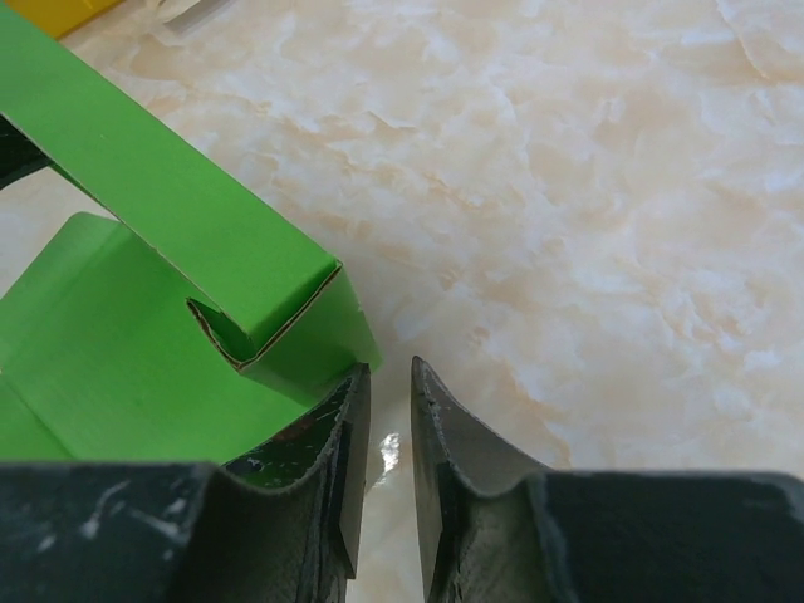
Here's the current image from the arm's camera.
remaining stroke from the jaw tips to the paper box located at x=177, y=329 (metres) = 0.039
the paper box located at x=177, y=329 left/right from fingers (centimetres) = 8.6 left
